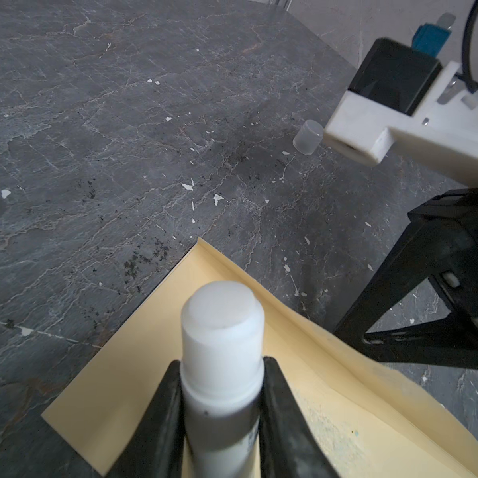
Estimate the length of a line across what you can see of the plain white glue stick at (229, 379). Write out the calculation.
Real span ≈ 2.3 cm
Edges: (180, 379), (262, 380)
Apparent span = √((262 - 180)² + (380 - 379)²) = 82 px
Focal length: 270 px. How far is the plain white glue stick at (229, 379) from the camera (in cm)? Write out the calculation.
Distance = focal length · real span / apparent span = 270 · 2.3 / 82 = 7.6 cm
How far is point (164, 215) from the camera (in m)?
0.184
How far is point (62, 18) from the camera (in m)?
0.271
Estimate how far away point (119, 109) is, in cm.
22.7
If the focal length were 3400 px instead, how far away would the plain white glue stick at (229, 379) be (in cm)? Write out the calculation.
Distance = focal length · real span / apparent span = 3400 · 2.3 / 82 = 95.4 cm
